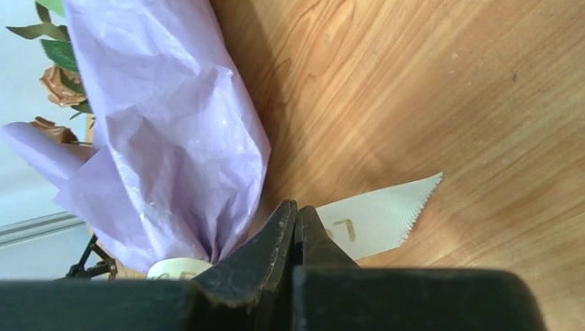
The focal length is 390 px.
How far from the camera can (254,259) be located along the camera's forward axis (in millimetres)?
89

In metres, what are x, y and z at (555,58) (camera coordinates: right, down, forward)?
(0.075, -0.031, 0.107)

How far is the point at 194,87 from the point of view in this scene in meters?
0.187

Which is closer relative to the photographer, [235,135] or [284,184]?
[235,135]

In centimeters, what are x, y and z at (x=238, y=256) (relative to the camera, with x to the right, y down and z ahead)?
(-1.2, 2.1, 9.2)

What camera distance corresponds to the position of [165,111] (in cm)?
18.7

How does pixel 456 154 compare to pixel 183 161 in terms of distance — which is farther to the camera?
pixel 183 161

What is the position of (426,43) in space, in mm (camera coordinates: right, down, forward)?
(49, -45, 139)

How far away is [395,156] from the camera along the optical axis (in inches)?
6.30

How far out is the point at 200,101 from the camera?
19.2cm

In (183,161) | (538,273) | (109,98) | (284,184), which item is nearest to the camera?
(538,273)

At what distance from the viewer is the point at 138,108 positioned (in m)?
0.182

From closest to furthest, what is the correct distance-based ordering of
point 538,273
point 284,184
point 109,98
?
point 538,273, point 109,98, point 284,184

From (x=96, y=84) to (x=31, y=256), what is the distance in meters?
0.819

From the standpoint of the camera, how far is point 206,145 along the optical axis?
202 mm

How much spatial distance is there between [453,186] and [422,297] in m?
0.119

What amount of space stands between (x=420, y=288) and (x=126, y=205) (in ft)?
0.644

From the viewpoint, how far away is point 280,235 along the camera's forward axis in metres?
0.105

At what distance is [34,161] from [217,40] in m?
0.151

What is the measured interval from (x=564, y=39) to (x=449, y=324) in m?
0.108

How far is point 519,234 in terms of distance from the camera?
0.125 m

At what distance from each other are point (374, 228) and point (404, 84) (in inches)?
2.37

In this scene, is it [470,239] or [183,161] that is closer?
[470,239]
